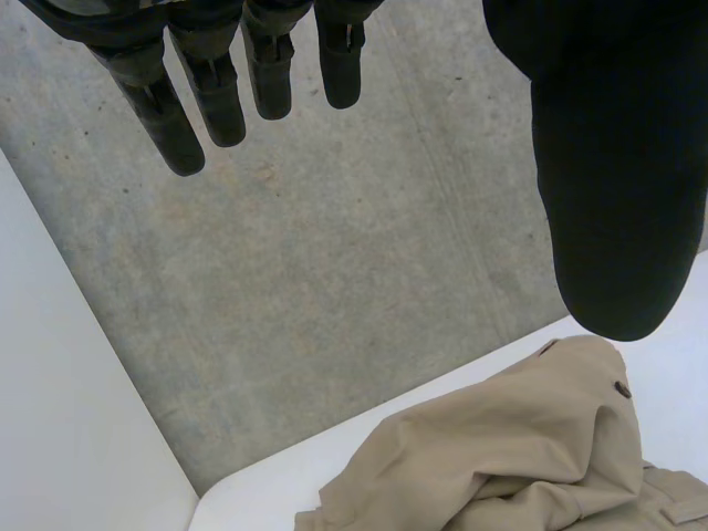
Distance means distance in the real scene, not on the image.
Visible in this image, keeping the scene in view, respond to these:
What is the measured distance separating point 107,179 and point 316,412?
0.476 meters

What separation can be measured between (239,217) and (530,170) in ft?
1.520

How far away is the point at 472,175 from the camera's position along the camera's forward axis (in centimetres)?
68.2

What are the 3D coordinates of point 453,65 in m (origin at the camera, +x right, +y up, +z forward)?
(0.148, 0.309, 0.655)

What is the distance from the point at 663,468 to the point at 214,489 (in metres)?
0.608

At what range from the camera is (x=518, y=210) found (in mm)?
699

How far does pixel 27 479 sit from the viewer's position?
41.5 centimetres

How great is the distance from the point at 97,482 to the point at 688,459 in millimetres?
610

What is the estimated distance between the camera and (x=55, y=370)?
20.27 inches

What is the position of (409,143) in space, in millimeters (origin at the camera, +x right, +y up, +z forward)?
(84, 193, 664)

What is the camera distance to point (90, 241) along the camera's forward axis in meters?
0.634

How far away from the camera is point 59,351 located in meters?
0.535

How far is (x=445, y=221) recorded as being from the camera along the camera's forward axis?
27.09 inches

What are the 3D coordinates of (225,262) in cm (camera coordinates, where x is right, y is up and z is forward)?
(-19.7, 1.0, 65.9)

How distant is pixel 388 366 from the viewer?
2.334 feet

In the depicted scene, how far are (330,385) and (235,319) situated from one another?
0.186 m

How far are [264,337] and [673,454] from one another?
0.524 metres

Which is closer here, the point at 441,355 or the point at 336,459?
the point at 336,459

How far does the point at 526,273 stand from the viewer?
2.350ft
